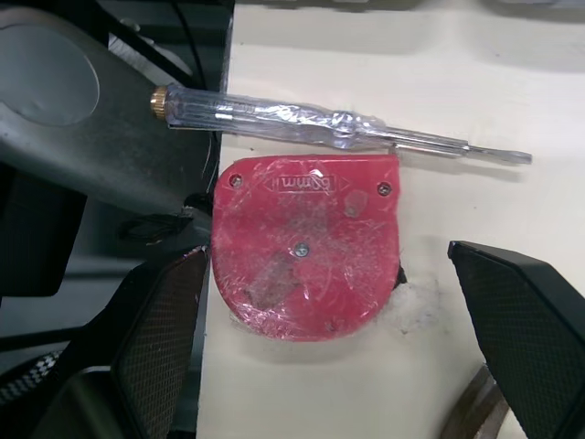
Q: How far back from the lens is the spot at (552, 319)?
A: Looks like 6.2 cm.
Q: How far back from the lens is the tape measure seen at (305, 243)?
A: Looks like 10.3 cm.
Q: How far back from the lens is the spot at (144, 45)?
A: Looks like 63.4 cm.
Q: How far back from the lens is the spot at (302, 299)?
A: Looks like 10.4 cm.
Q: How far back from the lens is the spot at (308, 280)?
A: Looks like 10.3 cm.
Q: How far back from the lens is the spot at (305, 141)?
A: Looks like 12.4 cm.
